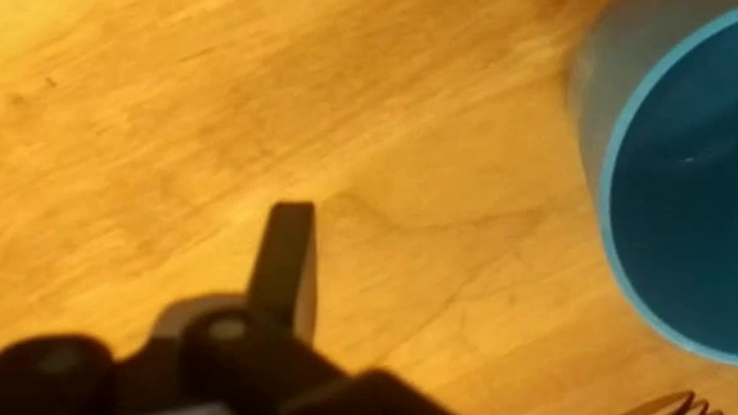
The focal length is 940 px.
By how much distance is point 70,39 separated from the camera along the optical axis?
25.7 centimetres

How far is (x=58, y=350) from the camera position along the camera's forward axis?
0.360ft

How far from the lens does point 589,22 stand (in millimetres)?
254

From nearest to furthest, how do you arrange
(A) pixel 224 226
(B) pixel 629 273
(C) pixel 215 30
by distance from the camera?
1. (B) pixel 629 273
2. (C) pixel 215 30
3. (A) pixel 224 226

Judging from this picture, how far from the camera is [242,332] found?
0.116 m

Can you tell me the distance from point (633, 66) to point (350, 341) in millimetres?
140

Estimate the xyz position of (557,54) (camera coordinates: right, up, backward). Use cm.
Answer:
(5.2, 4.2, -25.7)

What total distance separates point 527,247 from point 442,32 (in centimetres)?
7.0

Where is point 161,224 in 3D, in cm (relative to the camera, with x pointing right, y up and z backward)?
(-6.1, -0.5, -27.8)

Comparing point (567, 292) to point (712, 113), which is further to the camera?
point (567, 292)

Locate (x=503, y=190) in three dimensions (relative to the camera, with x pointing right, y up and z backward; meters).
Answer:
(0.039, 0.005, -0.273)

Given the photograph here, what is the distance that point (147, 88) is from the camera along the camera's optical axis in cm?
26.2

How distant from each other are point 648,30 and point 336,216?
0.112m

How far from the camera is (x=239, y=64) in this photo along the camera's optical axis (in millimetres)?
259

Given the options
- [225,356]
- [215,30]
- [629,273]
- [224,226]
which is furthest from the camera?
[224,226]

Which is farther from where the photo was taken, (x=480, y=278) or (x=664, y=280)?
(x=480, y=278)

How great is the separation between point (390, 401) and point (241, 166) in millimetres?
182

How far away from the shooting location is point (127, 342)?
29.3 centimetres

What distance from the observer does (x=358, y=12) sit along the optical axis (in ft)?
0.830

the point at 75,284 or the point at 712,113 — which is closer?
the point at 712,113

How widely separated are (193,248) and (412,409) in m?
0.195

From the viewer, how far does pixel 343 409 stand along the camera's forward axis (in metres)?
0.095

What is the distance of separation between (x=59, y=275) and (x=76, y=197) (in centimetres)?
2.6
